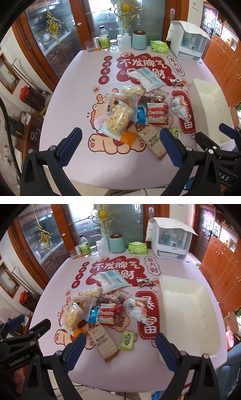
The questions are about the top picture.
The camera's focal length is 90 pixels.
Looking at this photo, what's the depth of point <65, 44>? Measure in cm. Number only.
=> 73.6
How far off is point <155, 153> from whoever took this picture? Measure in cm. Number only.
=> 25.0
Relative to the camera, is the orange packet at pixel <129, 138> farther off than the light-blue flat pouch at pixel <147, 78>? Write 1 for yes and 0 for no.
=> 0
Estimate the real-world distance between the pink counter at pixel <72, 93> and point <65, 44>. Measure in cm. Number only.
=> 76.7
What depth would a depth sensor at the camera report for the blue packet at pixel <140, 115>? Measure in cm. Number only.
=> 31.0
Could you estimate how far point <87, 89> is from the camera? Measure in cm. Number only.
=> 42.0
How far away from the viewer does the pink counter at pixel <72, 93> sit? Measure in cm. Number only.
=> 41.6
